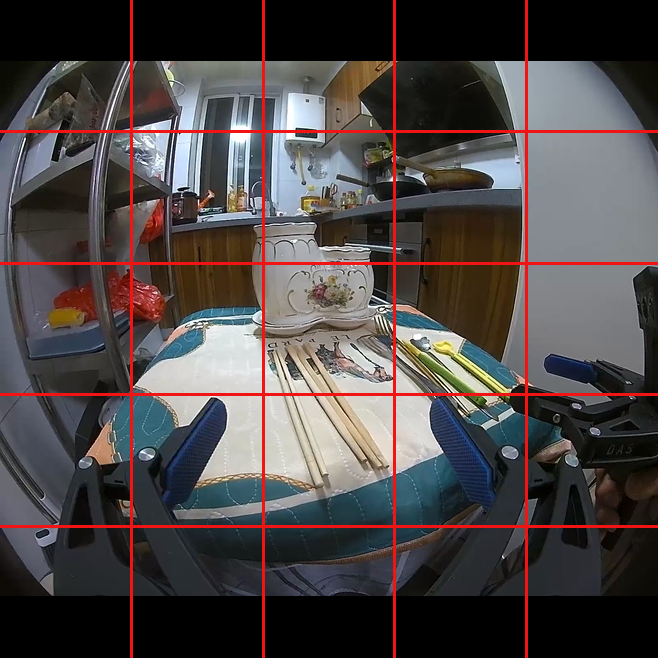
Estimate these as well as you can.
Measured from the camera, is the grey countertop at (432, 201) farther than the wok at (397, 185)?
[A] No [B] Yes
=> A
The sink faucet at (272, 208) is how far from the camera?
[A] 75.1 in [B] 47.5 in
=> A
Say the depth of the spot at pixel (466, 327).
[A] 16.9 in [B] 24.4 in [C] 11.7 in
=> B
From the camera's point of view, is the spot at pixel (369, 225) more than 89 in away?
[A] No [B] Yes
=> A
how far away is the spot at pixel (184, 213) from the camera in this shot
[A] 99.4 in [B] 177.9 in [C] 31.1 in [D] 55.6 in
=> D
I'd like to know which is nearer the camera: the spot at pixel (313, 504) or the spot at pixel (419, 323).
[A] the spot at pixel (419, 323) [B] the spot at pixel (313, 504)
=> B
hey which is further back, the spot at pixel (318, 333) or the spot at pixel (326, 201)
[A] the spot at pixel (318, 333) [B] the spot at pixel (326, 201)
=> B
